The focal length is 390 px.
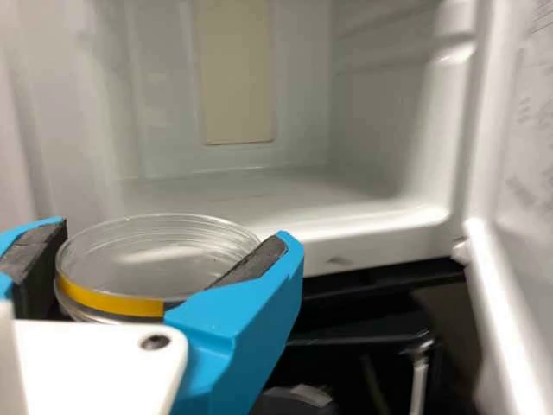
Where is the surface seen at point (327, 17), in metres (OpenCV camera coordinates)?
(0.061, -0.223, 0.461)

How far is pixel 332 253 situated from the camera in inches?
10.93

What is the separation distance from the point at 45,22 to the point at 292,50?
0.997 ft

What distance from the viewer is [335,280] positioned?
0.931ft

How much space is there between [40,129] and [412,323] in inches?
11.87

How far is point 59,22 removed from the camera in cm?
21.9

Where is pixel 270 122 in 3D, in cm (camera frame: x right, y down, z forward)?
(-0.7, -10.6, 48.7)

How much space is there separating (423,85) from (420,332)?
20.4cm

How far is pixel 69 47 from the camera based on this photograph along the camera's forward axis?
0.225 metres

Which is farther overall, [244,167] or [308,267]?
[244,167]

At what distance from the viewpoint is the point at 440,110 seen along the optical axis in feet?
0.999

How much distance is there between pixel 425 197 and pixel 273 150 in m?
0.225

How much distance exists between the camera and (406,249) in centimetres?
28.9

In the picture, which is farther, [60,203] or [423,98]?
[423,98]

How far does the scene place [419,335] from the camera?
0.325m

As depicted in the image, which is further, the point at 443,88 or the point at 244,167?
the point at 244,167

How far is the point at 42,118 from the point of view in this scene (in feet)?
0.731
